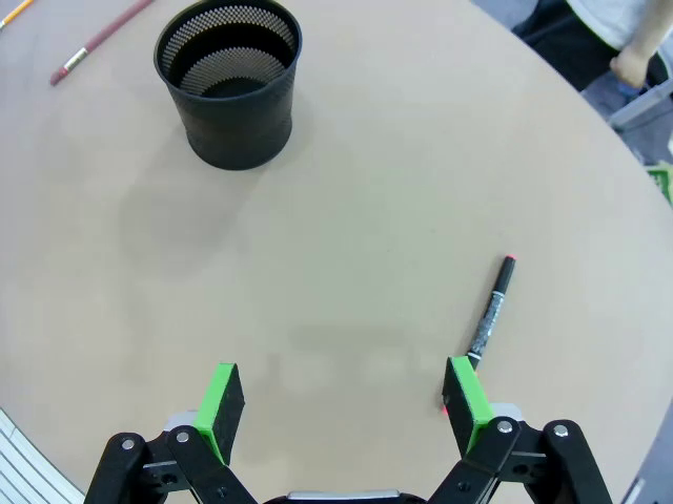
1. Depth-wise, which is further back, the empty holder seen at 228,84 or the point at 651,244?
The point at 651,244.
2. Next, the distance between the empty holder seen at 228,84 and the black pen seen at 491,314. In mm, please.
Approx. 273 mm.
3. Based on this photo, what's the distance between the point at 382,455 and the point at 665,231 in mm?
Approx. 414 mm.
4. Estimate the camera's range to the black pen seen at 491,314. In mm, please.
Approx. 276 mm.
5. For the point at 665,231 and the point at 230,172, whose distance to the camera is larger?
The point at 665,231.
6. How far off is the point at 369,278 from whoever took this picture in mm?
Approx. 274 mm.
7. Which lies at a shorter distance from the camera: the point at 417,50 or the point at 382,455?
The point at 382,455.
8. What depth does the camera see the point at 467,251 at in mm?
Approx. 289 mm.
